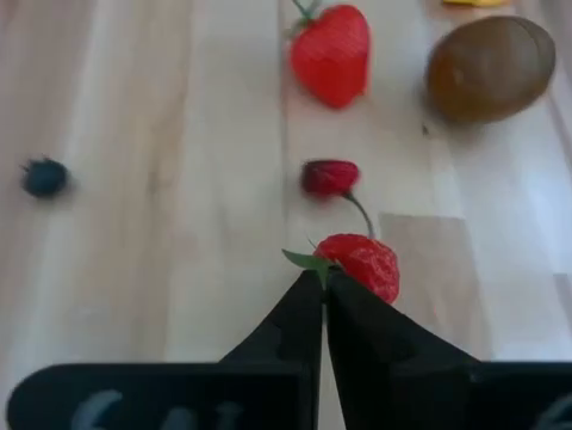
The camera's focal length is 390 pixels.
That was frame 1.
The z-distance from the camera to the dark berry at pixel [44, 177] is 13.6 cm.
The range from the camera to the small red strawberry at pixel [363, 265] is 13.1 cm.
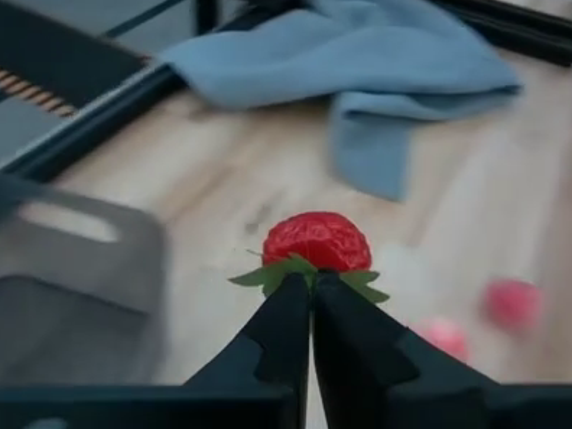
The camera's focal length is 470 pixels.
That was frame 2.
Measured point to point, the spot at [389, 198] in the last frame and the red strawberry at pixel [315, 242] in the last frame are 22.7 cm apart.
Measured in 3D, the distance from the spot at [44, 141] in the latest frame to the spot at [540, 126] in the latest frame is 42.2 cm.
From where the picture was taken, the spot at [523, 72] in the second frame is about 48.9 cm away.
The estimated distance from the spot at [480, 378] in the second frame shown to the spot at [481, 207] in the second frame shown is 31.8 cm.
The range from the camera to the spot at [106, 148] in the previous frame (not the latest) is 15.7 cm.
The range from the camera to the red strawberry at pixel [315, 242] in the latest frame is 13.6 cm.
